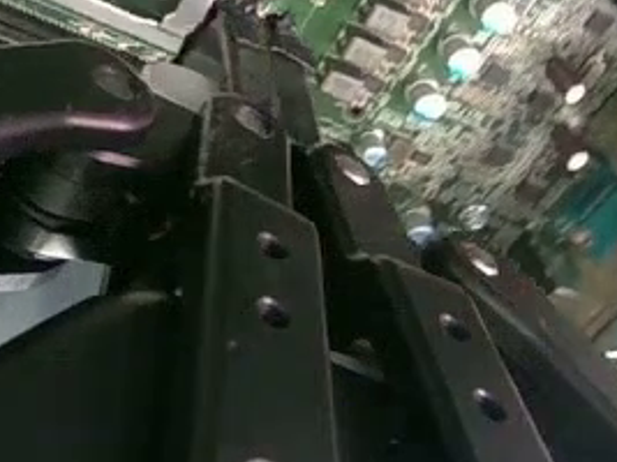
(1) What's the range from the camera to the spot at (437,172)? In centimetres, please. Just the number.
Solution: 26.2
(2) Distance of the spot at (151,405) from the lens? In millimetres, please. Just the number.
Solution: 76
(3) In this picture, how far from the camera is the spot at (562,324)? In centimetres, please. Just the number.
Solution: 11.8
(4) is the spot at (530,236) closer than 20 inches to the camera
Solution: Yes
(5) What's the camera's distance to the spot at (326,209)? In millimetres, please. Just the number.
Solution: 117
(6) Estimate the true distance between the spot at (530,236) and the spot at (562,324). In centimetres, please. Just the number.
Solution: 16.3
